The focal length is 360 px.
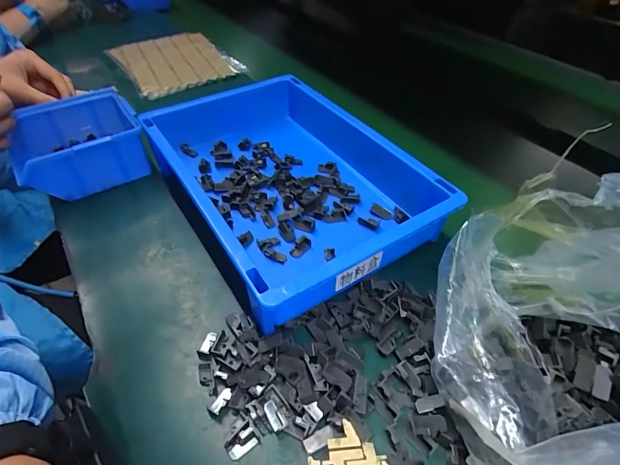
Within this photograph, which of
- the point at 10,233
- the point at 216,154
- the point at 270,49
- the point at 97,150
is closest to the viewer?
the point at 97,150

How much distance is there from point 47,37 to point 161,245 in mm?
633

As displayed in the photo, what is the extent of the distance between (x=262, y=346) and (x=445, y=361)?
0.445 feet

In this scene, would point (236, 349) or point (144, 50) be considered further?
point (144, 50)

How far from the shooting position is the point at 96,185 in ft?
1.361

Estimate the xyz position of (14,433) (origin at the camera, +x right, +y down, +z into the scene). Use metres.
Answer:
(-0.161, 0.110, 0.198)

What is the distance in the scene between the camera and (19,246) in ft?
1.986

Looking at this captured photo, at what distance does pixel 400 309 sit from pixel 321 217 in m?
0.123

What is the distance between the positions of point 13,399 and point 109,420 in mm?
63

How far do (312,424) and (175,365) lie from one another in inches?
4.59

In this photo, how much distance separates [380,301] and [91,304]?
0.258 metres

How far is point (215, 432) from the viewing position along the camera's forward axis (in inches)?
9.86

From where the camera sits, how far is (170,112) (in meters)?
0.417

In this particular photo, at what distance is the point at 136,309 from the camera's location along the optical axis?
32.2 cm

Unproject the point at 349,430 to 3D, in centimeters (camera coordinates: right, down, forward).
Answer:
(2.6, 13.0, 23.7)

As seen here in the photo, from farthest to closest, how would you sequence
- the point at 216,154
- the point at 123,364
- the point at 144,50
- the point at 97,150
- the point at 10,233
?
the point at 144,50 > the point at 10,233 > the point at 216,154 > the point at 97,150 > the point at 123,364

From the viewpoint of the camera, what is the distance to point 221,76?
0.617 m

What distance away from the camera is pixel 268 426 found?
9.94 inches

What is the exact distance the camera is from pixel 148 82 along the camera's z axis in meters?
0.615

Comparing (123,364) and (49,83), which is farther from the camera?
(49,83)

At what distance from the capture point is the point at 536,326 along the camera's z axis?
0.870 ft

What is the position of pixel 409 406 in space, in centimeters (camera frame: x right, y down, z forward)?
(7.3, 12.8, 26.5)

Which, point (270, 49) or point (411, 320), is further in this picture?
point (270, 49)
